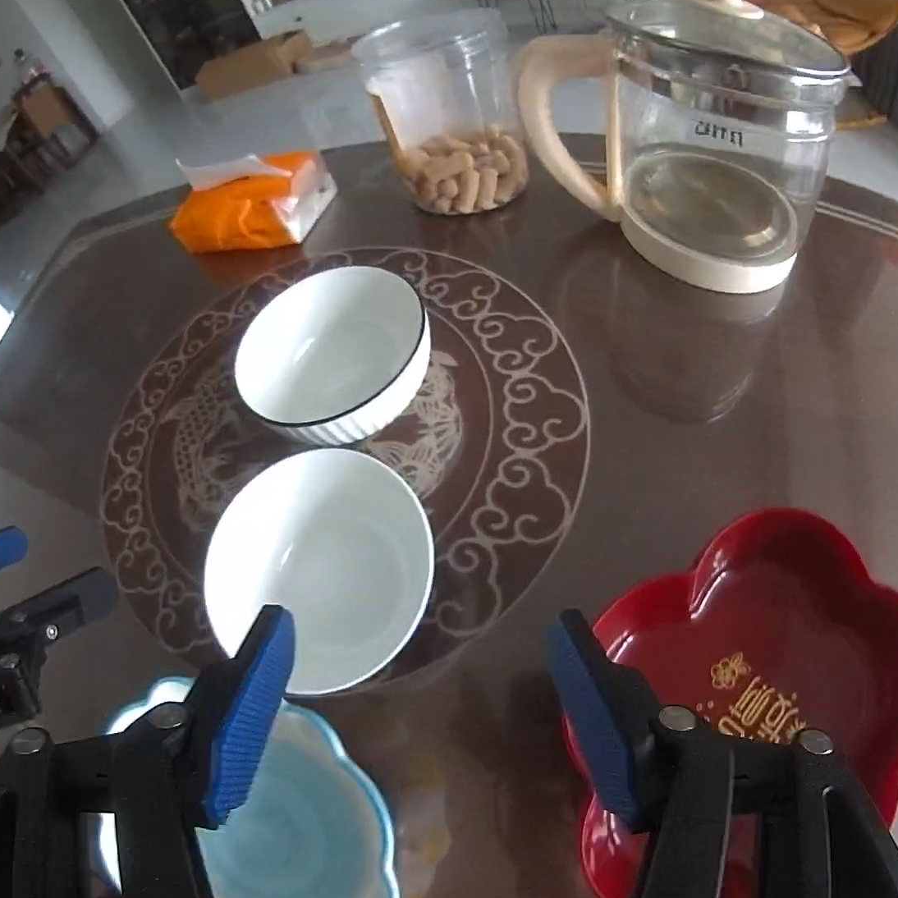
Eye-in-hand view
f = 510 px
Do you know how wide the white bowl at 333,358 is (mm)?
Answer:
110 millimetres.
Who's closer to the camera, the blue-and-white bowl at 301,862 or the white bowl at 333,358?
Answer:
The blue-and-white bowl.
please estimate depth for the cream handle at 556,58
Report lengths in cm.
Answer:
20.9 centimetres.
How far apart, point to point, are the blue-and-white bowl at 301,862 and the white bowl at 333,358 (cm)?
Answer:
29.2 centimetres.
